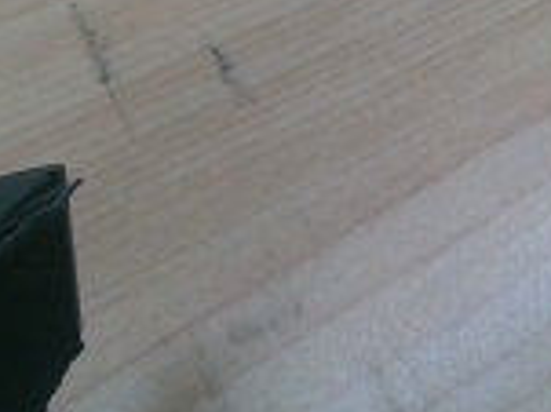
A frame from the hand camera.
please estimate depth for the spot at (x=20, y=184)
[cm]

9.0 cm.

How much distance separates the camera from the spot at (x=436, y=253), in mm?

129 mm.

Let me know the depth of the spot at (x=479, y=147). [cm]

13.6 cm.

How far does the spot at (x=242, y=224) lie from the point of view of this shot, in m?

0.135 m.

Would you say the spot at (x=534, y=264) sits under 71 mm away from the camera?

Nope.

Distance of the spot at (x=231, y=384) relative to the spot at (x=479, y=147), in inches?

2.3 in.

